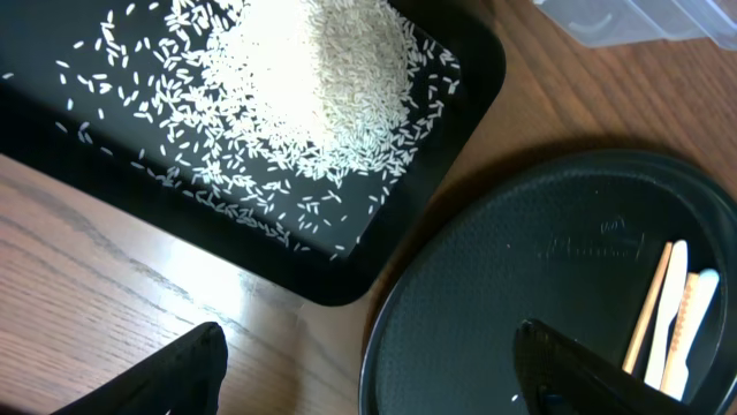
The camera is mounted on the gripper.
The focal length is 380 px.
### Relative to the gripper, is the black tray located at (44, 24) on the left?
yep

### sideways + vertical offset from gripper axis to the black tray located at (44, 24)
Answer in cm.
Move 17.6 centimetres left and 7.3 centimetres up.

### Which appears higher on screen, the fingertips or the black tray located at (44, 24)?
The black tray located at (44, 24) is higher in the image.

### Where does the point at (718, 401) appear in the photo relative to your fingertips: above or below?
In the photo, the point at (718, 401) is below the fingertips.

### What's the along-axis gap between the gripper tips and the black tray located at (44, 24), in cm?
15.3 centimetres more.

